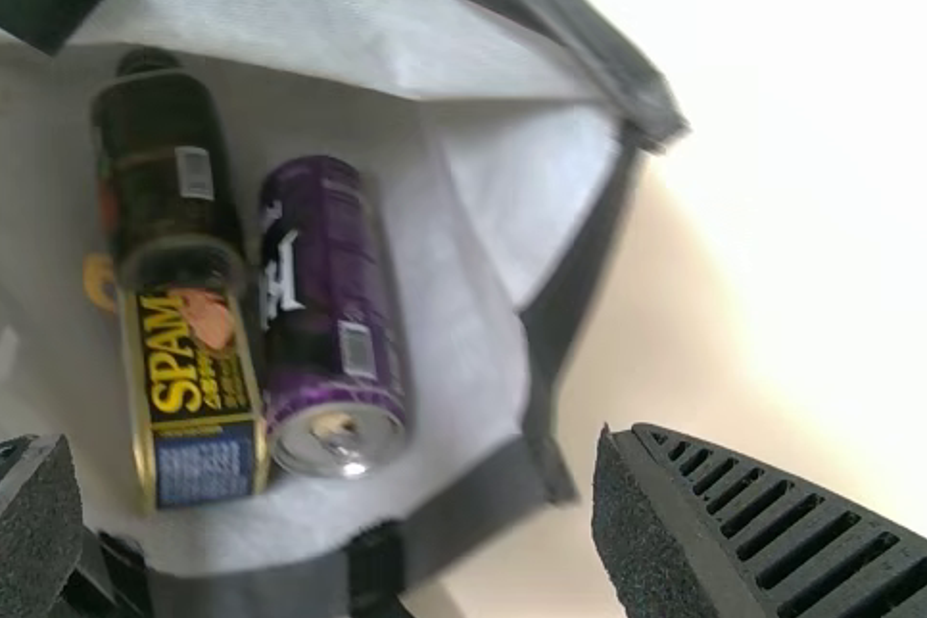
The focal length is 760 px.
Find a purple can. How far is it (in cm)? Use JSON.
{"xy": [336, 394], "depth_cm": 28.8}
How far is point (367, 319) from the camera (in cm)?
31.1
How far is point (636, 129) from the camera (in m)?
0.184
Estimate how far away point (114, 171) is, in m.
0.350
